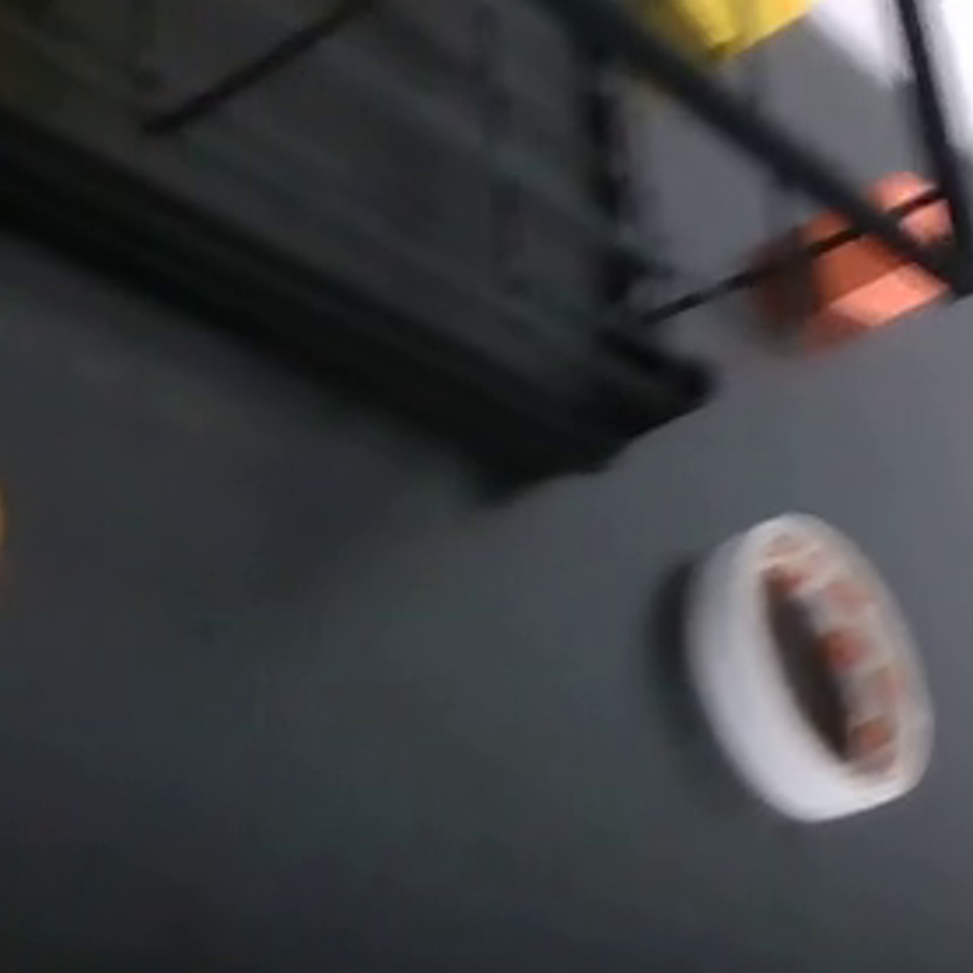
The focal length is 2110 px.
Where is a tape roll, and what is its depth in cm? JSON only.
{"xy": [803, 656], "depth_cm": 69.4}
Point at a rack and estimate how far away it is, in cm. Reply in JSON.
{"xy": [313, 99], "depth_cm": 57.2}
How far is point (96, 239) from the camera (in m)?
0.493
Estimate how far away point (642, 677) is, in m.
0.605
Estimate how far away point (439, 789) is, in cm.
51.7
